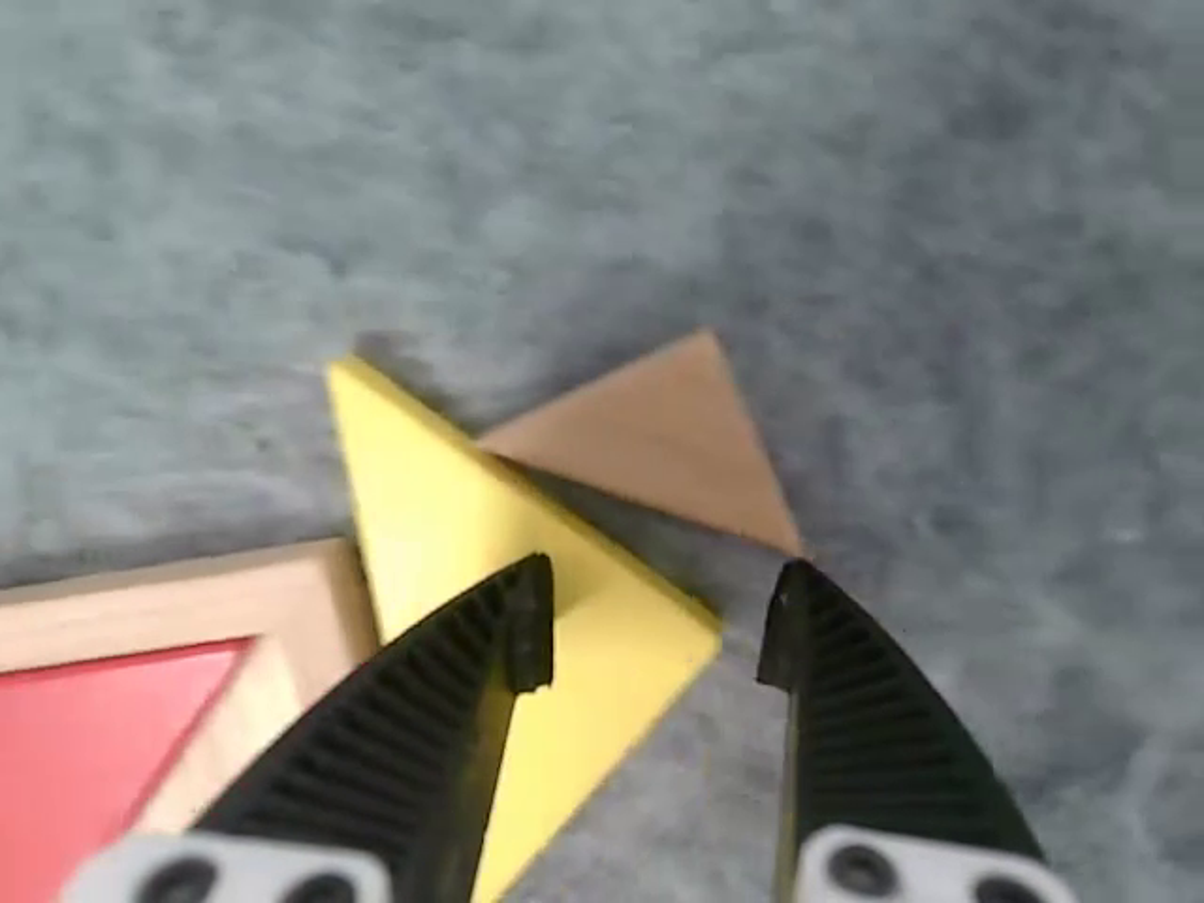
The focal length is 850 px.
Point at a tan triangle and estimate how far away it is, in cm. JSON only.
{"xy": [661, 441], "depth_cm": 12.0}
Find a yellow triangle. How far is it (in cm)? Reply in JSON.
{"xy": [448, 520], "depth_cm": 12.1}
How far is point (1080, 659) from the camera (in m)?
0.13
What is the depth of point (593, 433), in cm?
12.1
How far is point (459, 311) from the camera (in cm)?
11.9
